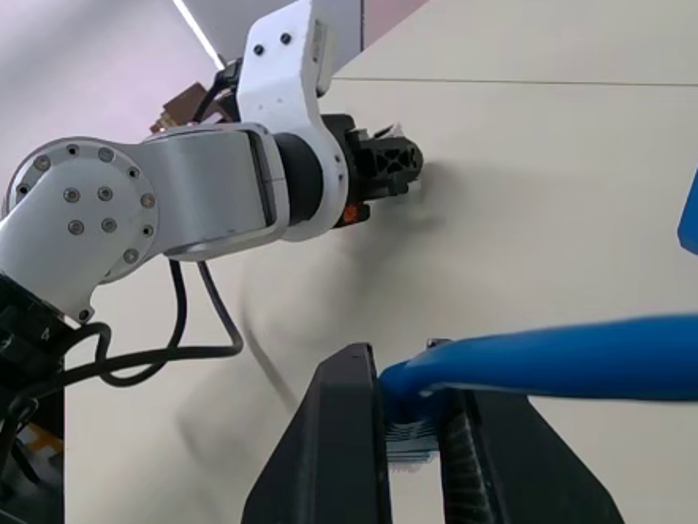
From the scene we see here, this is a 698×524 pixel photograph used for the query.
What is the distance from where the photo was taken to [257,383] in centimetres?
34.8

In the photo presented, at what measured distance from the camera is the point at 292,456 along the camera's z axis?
68 mm

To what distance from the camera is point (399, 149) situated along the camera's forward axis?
37.4 cm

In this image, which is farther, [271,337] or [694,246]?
[271,337]

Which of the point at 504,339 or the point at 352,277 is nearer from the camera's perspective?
the point at 504,339

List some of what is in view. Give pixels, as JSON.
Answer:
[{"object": "cable", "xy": [629, 361]}]

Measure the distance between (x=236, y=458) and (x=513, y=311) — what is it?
155 millimetres

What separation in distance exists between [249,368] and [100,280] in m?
0.129

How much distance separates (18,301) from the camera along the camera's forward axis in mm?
237

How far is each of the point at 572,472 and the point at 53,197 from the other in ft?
0.740

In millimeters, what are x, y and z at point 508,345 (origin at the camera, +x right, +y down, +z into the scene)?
(16, 9, 63)

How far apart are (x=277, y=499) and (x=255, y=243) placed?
242mm

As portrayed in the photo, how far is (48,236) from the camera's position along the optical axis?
0.239 meters

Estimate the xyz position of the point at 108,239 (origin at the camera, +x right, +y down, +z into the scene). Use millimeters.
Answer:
(-97, -9, 251)

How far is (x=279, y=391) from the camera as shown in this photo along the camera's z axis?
33.3 cm

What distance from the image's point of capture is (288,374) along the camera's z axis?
0.339 metres

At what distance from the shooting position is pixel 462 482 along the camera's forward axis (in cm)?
7.0

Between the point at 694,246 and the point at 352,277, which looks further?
the point at 352,277
